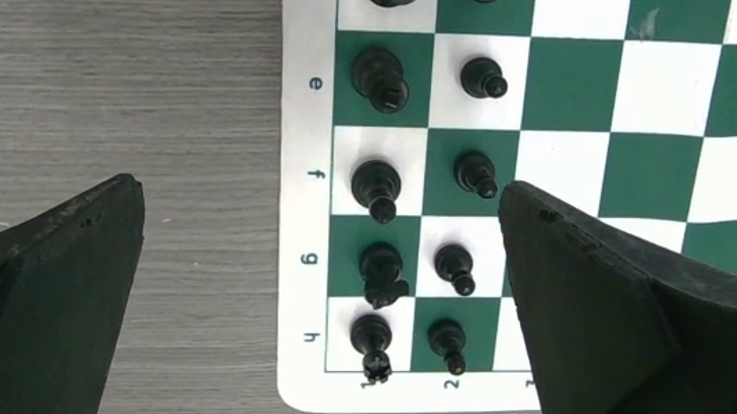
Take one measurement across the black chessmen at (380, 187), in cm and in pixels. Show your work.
Physical size ~ 1.8 cm
Edge pixels: (362, 205), (397, 173)
Apparent size = sqrt((397 - 362)**2 + (205 - 173)**2) = 47 px
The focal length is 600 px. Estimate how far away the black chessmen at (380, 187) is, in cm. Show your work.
Depth = focal length * physical size / apparent size = 600 * 1.8 / 47 = 23.0 cm
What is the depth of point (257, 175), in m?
0.238
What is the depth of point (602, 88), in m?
0.234
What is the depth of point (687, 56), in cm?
23.2
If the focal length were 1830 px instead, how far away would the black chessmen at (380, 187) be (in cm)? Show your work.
Depth = focal length * physical size / apparent size = 1830 * 1.8 / 47 = 70.1 cm
